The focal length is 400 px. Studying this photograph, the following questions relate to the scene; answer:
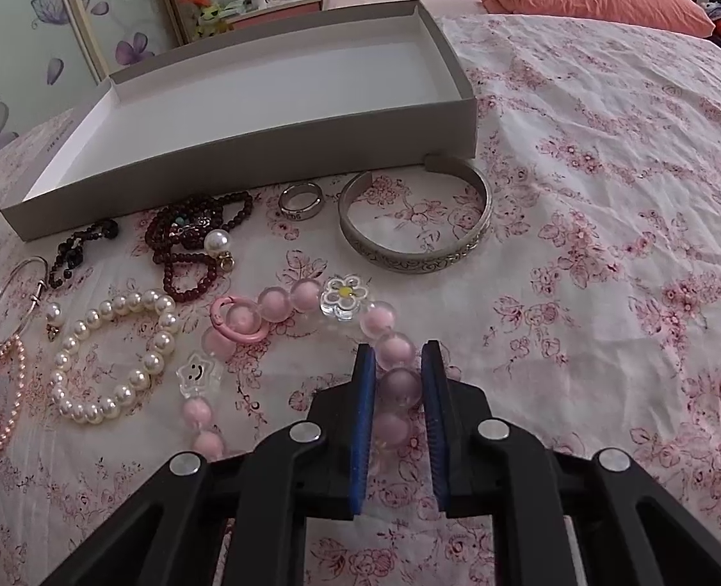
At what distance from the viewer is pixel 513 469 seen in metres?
0.062

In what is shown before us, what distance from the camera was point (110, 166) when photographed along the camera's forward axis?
9.72 inches

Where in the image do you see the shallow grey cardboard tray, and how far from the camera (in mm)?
(246, 161), 178 mm

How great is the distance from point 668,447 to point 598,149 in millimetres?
158

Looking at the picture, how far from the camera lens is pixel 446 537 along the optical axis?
97 millimetres

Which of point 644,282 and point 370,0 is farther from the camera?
point 370,0

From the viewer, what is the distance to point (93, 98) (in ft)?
0.947

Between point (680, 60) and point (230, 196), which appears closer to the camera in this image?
point (230, 196)

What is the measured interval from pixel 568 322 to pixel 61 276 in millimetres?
265

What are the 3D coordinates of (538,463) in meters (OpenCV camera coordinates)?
(0.031, 0.032, 0.062)

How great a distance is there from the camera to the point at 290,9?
4.841 feet

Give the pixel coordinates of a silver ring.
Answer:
(302, 201)

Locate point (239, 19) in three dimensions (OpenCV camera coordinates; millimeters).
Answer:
(-617, -1277, 1495)

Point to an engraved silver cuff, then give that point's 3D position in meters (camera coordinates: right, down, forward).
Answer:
(415, 225), at (0.023, -0.029, 0.165)

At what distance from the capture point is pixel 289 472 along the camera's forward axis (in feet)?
0.215

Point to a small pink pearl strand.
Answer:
(2, 405)

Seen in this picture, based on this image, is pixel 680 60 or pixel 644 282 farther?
pixel 680 60

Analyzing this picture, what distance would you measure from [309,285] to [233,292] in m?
0.036

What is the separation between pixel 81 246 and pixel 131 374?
4.55 inches

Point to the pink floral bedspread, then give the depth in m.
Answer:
[623, 251], 0.138 m

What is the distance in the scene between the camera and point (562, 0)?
728 mm

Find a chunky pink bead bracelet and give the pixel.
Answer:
[297,299]

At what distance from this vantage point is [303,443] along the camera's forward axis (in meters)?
0.074
